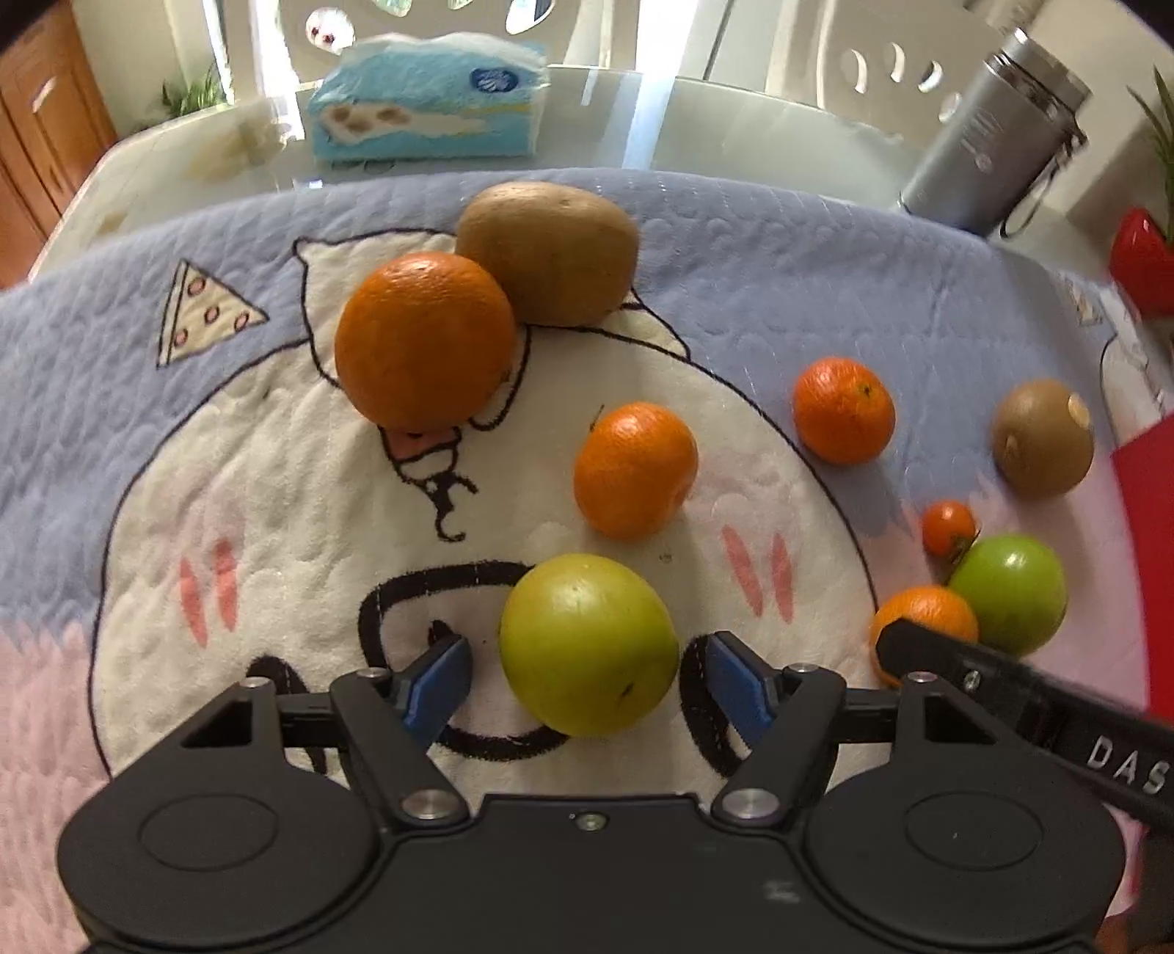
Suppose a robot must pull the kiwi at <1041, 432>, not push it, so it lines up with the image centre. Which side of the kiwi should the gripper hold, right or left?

left

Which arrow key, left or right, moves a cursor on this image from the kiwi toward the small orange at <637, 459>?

left

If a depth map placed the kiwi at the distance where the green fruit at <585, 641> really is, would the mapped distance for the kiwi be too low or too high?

too low

